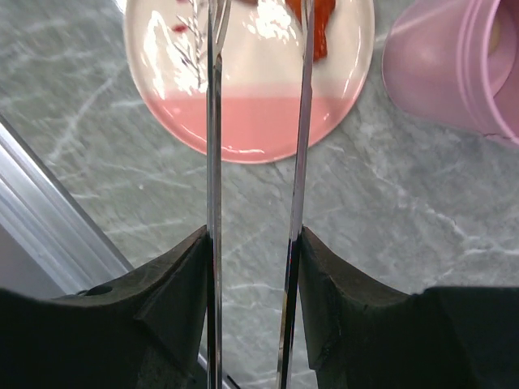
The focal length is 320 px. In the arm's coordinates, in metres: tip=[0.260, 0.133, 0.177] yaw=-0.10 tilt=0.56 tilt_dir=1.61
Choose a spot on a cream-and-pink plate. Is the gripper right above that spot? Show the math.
Cream-and-pink plate: at (165, 30)
Where the gripper would land: (276, 161)
Error right in the image ≈ -0.098 m
Error up in the image ≈ 0.112 m
Image right, in the arm's axes = (cos(yaw), sin(yaw)) = (cos(-0.10), sin(-0.10)) = (0.995, -0.100)
Image up, in the arm's axes = (-sin(yaw), cos(yaw)) = (0.100, 0.995)
Move = error right · image right + error up · image up = -0.098 · (0.995, -0.100) + 0.112 · (0.100, 0.995) = (-0.086, 0.121) m
New position = tip + move = (0.260, 0.133) + (-0.086, 0.121) = (0.174, 0.254) m
Distance to move = √((-0.086)² + 0.121²) = 0.148 m
Lined up (within 0.02 m)? 0.148 ≥ 0.02, so no
